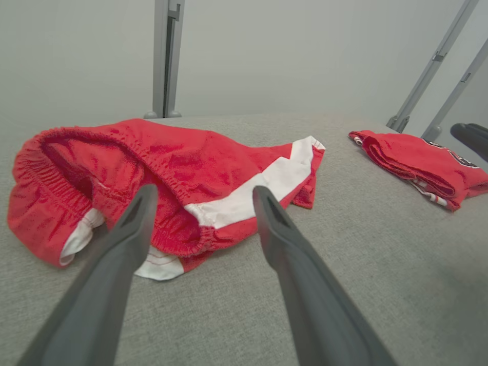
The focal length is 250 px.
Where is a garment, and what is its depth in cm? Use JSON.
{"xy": [83, 168], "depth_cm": 16.5}
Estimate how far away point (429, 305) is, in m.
0.20
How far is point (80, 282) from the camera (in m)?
0.06
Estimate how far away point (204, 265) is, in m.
0.20
